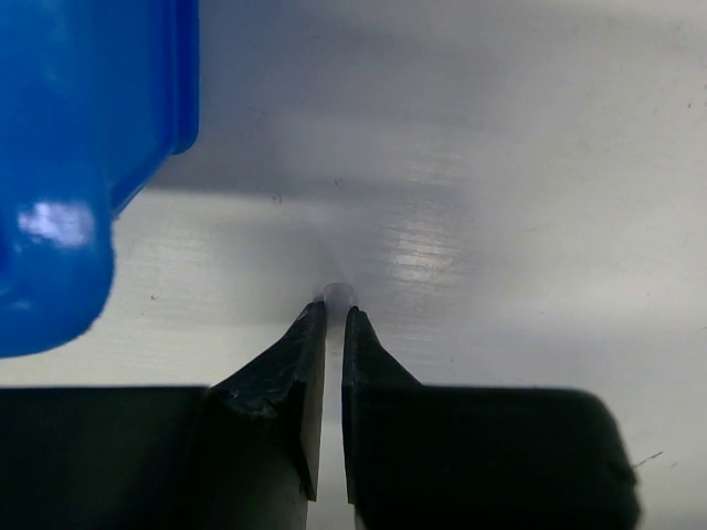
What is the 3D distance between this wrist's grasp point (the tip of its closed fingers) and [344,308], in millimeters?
4

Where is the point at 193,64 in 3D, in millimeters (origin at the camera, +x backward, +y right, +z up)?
(-103, -38, 49)

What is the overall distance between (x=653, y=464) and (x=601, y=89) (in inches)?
7.78

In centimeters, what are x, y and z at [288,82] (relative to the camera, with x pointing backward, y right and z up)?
(-11.5, -1.7, 5.0)

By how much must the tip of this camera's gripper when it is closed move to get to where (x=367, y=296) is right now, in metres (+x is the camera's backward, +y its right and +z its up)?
(0.000, 0.011, 0.007)

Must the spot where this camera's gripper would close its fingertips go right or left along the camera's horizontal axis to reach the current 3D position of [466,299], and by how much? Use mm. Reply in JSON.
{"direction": "right", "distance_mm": 47}

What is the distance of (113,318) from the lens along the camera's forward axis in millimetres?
140

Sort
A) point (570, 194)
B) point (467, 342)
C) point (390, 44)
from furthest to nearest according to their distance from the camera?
point (467, 342), point (570, 194), point (390, 44)

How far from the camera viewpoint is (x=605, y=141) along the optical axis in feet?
0.446

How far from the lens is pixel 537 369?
178 millimetres

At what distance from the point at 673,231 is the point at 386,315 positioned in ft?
0.356

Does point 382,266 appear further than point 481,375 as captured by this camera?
No

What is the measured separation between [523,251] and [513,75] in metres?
0.058

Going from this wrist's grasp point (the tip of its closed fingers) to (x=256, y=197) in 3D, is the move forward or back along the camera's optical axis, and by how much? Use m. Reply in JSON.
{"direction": "back", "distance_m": 0.021}

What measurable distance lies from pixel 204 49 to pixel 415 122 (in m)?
0.059

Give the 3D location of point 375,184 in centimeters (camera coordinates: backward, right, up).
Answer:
(-13.2, 0.7, 2.6)

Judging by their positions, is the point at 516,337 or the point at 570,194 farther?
the point at 516,337

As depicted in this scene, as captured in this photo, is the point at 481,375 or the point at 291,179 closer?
the point at 291,179

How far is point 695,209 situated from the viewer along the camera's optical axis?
0.500ft

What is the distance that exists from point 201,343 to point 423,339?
0.080m

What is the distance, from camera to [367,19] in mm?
111

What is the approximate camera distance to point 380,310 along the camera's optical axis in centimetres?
15.3

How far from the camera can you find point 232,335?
149mm

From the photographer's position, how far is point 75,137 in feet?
0.143

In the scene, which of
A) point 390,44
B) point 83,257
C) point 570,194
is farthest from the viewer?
point 570,194

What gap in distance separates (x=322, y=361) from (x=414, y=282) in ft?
0.170

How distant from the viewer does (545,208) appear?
0.472 feet
